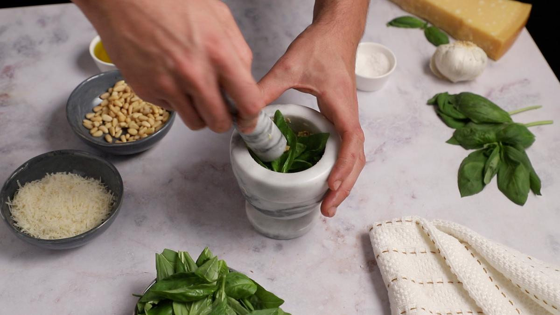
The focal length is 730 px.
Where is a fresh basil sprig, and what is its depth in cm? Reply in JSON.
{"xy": [490, 144], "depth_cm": 89.5}
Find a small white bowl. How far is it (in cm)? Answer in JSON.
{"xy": [373, 79], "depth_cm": 93.5}
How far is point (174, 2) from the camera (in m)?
0.617
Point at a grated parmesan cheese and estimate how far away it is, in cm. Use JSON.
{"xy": [59, 206], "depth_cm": 78.8}
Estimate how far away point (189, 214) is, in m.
0.829
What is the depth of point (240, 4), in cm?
106.1
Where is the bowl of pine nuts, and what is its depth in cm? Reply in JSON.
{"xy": [115, 116], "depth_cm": 87.9}
